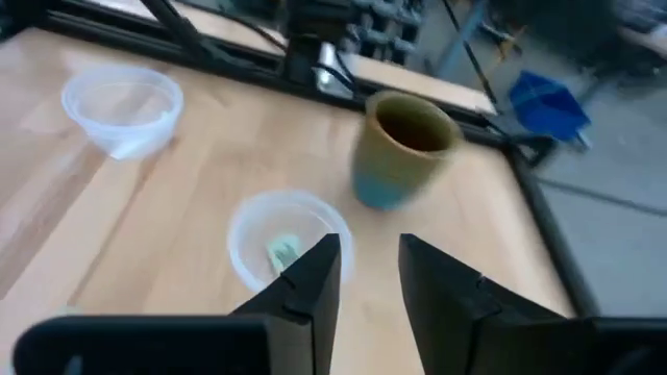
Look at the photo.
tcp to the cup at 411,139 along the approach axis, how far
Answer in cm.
28.1 cm.
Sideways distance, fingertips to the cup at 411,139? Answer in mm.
Right by 75 mm.
